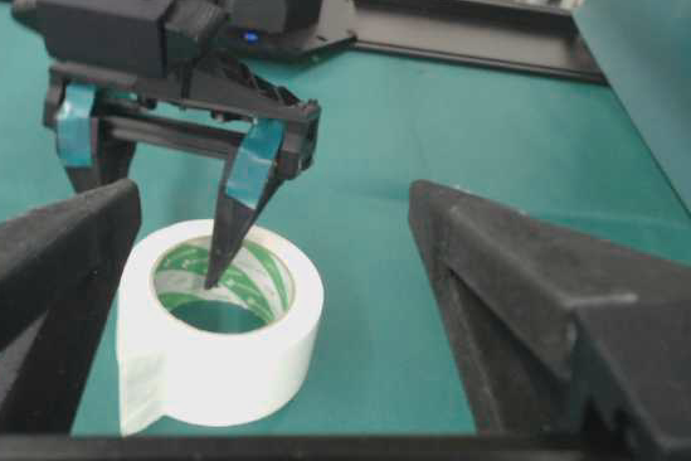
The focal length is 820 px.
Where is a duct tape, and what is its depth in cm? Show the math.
Location: (194, 375)
Opposite edges: (118, 330), (319, 319)
Size in pixels = √((319 − 118)² + (330 − 319)²) = 201 px
True size ≈ 9.9 cm
Depth = focal length × true size ÷ size in pixels = 820 × 9.9 ÷ 201 = 40.4 cm
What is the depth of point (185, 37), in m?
0.344
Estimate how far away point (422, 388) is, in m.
0.457
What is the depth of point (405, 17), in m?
0.893
